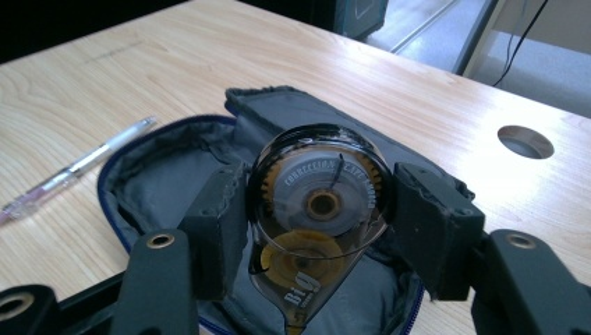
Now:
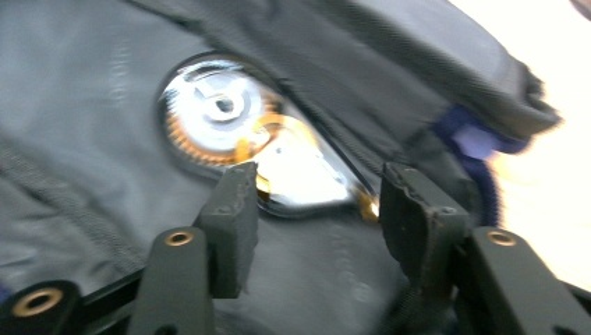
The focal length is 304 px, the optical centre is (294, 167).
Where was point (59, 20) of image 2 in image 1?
[189, 173]
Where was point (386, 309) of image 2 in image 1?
out of view
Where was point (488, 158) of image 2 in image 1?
hidden
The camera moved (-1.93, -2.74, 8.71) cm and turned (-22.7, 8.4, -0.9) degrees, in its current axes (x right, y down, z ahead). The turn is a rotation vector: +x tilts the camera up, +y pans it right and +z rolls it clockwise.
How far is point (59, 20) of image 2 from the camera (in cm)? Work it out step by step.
Same point in image 1: (189, 173)
Lens distortion: small
Corrected for the turn = (189, 173) rotated by (22.7, -8.4, 0.9) degrees = (126, 40)
Disparity in x = 126 − 59 = 67 px
Pixels from centre = 126 − 294 = -168 px
Depth = (focal length × move right − pixels from centre × move ahead) / disparity = (304 × (-1.93) − (-168) × 8.71) / 67 = (-586.72 − (-1463.28)) / 67 = 876.56 / 67 = 13.1 cm
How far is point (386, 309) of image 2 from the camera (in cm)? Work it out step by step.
Same point in image 1: out of view, so can't triangulate
Estimated depth ≈ 10.9 cm
